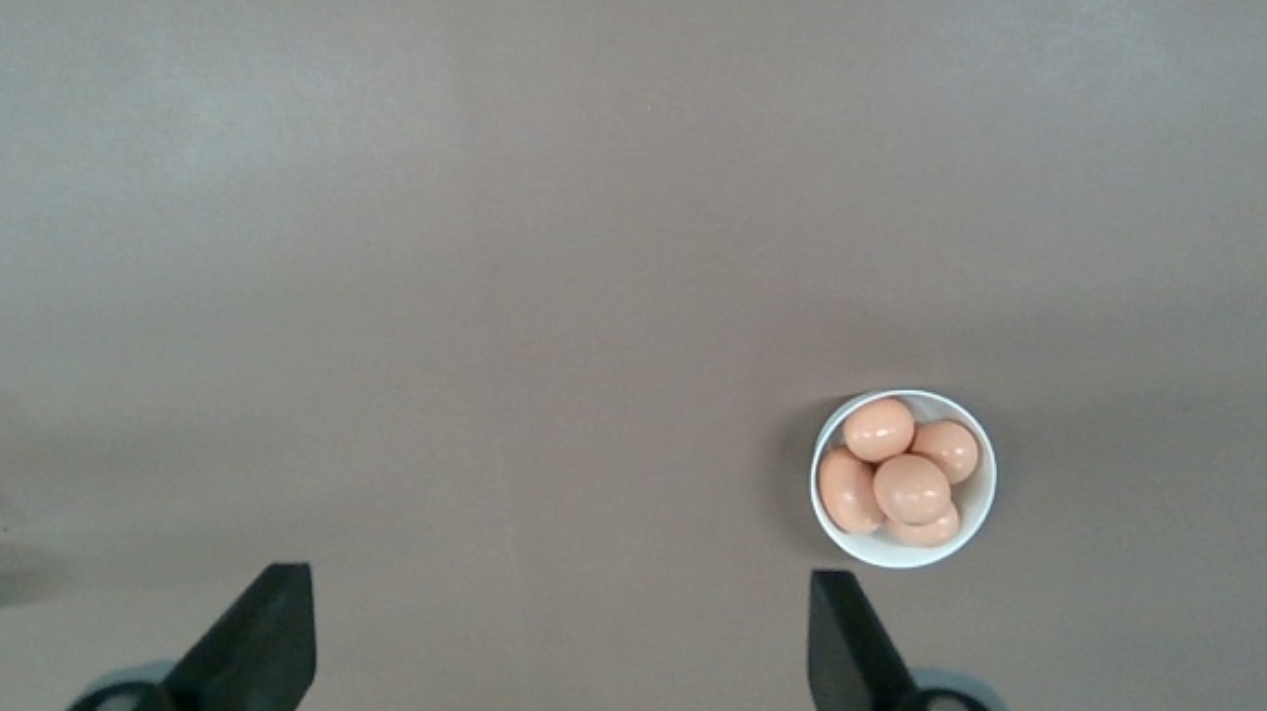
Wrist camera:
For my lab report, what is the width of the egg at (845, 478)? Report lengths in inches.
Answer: Probably around 1.3 in.
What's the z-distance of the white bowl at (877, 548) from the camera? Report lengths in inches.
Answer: About 21.3 in from the camera.
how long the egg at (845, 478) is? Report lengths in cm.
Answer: About 5.6 cm, I think.
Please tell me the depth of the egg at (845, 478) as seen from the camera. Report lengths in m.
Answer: Approximately 0.540 m.
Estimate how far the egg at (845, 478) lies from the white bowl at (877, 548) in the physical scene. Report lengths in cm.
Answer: Just about 5.0 cm.
